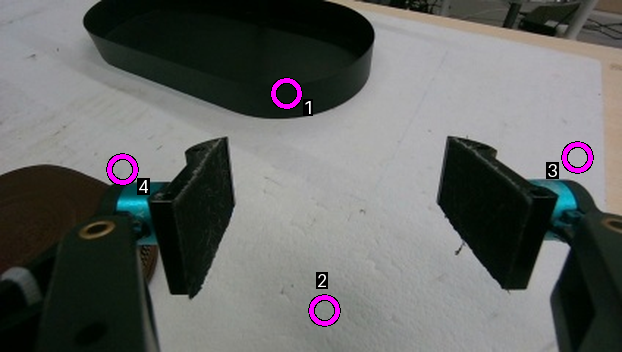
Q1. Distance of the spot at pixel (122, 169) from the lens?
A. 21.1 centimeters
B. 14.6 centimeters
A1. A.

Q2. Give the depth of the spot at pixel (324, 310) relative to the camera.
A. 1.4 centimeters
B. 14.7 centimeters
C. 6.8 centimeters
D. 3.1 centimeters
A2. B.

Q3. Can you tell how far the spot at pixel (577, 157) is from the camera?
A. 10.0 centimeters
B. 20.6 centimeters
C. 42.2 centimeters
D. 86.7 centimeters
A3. B.

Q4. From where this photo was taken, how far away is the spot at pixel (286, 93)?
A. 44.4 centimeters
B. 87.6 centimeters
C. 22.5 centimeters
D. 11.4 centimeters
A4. C.

